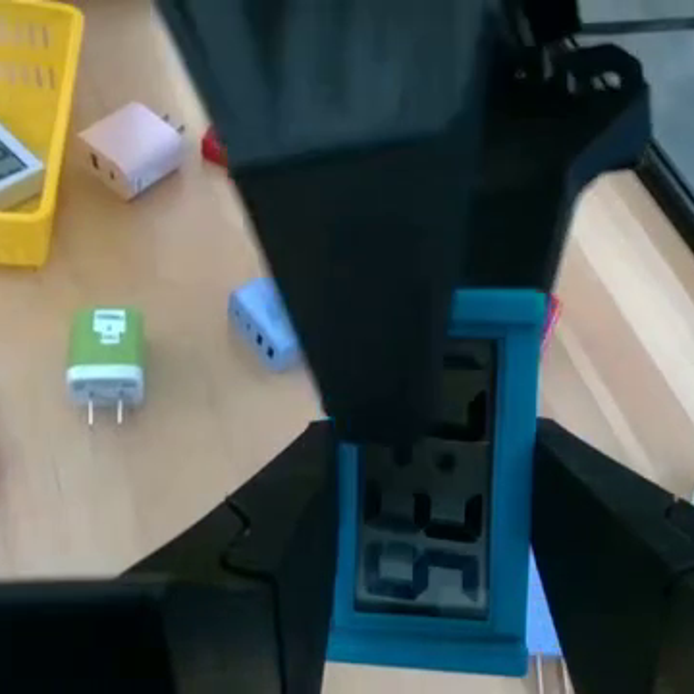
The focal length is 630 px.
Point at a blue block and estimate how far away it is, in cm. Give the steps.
Position in the image: (255, 305)
Edges: (245, 283), (281, 371)
Size in pixels = √((281 − 245)² + (371 − 283)²) = 95 px
Real size ≈ 4.9 cm
Depth = focal length × real size / size in pixels = 630 × 4.9 / 95 = 32.5 cm
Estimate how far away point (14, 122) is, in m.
0.365
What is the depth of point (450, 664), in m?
0.101
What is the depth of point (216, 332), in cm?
33.9
